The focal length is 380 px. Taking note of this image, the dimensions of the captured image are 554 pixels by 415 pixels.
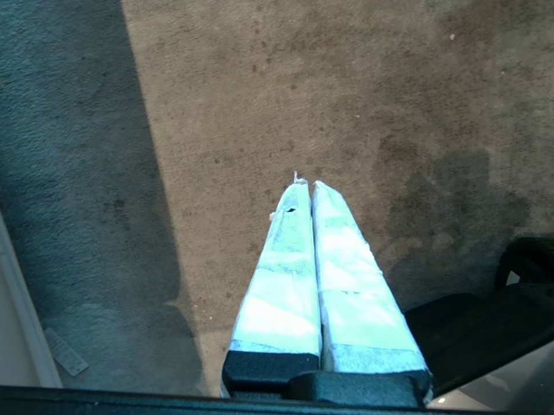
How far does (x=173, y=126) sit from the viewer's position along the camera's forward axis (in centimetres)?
49.9

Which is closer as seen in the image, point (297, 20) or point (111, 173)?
point (297, 20)

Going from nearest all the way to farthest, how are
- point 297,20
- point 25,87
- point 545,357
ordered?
point 545,357 < point 297,20 < point 25,87

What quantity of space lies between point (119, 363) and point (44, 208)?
27.4 centimetres

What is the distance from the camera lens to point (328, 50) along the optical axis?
46.8 cm

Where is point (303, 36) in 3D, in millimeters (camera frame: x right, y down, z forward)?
(32, -211, 464)

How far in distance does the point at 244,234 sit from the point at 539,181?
40.8 cm

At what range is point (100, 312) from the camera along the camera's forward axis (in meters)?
0.581

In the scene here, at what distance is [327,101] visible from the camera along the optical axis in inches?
19.07

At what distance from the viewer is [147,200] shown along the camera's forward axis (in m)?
0.529

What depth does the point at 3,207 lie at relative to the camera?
1.771 feet

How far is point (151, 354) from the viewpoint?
1.965 feet

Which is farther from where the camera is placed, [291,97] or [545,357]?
[291,97]

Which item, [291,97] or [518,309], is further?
[291,97]

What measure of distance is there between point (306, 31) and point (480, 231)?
0.359 m

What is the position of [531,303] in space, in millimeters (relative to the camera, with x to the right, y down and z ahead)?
(239, 90, 350)

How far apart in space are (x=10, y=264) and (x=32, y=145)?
19.6cm

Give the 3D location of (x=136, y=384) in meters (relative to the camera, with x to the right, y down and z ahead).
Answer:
(-0.235, 0.296, 0.618)

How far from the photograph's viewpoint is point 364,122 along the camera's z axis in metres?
0.490

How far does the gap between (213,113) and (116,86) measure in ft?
0.428

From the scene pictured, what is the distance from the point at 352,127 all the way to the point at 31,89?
1.398ft

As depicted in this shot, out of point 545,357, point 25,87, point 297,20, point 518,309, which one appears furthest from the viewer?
point 25,87

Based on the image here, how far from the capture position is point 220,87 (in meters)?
0.484
